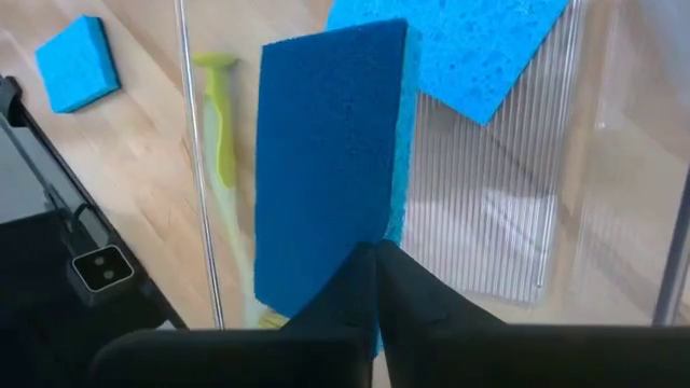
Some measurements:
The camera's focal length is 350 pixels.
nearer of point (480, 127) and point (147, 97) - Point (480, 127).
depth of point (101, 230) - 38.6cm.
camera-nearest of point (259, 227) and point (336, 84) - Point (336, 84).
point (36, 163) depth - 43.8cm.
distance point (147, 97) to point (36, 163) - 25.2cm.
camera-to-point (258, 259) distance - 14.0cm.
